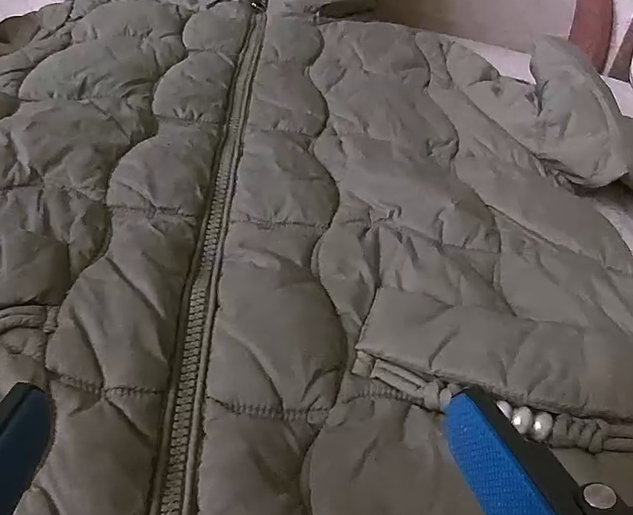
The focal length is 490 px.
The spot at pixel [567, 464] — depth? 15.8 centimeters
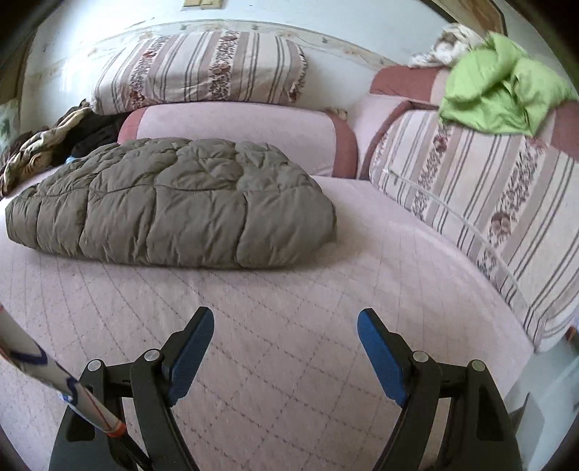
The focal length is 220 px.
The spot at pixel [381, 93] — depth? 71.5 centimeters
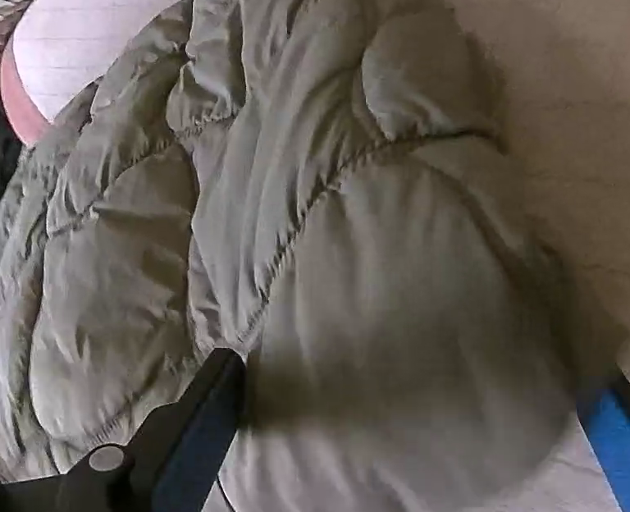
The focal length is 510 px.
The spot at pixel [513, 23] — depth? 23.0 centimeters
